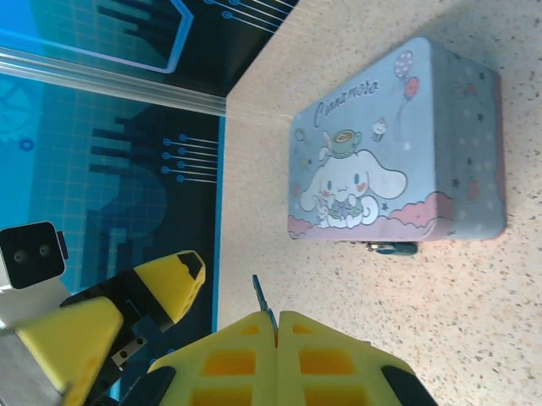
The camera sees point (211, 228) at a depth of 0.88m.
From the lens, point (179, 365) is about 0.06m away.
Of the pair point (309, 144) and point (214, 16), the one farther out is point (214, 16).
